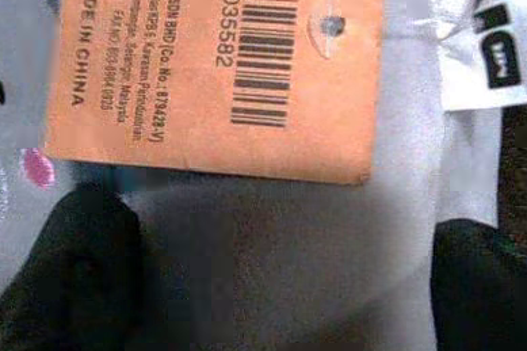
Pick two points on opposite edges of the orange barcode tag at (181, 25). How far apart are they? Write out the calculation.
True size: about 4.9 cm
Opposite edges: (60, 16), (380, 40)
Apparent size = sqrt((380 - 60)^2 + (40 - 16)^2) = 321 px
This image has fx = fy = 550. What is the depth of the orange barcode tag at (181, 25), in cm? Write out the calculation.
Distance = focal length * true size / apparent size = 550 * 4.9 / 321 = 8.4 cm
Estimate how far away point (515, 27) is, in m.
0.086
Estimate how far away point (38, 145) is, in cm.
10.1
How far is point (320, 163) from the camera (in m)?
0.079
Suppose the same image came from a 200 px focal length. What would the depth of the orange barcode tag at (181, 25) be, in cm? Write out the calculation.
Distance = focal length * true size / apparent size = 200 * 4.9 / 321 = 3.1 cm
